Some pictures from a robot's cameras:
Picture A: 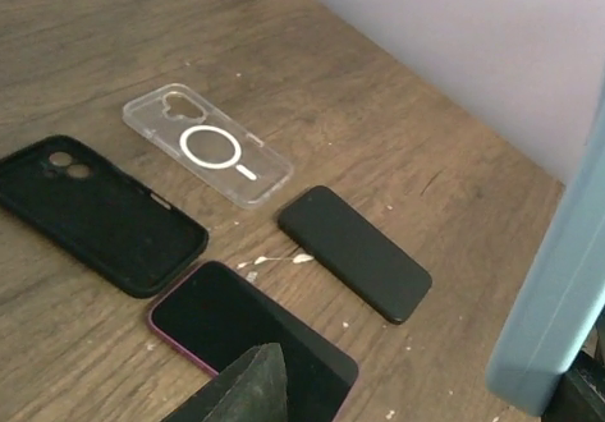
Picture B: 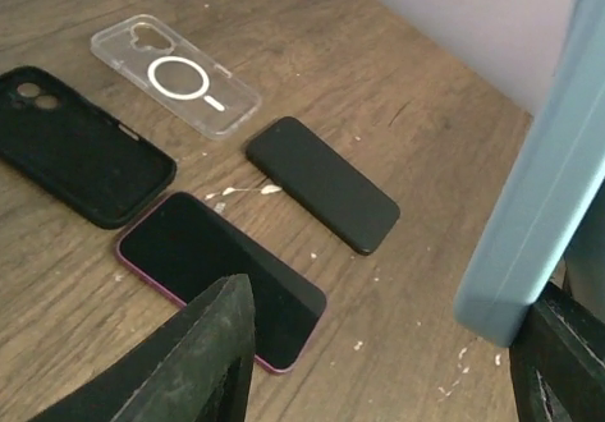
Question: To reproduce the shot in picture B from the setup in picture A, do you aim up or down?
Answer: down

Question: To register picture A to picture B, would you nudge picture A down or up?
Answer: up

